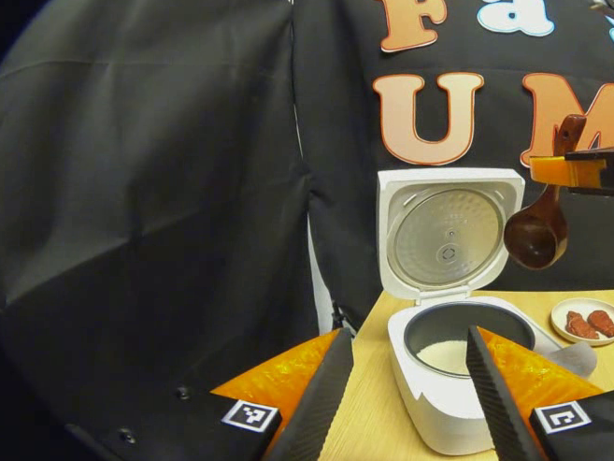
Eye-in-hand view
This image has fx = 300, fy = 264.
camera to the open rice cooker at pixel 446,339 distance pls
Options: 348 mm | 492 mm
492 mm
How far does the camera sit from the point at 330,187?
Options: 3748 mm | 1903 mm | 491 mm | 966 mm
966 mm
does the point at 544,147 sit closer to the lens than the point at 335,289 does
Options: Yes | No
Yes
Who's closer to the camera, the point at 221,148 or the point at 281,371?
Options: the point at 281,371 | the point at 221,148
the point at 281,371
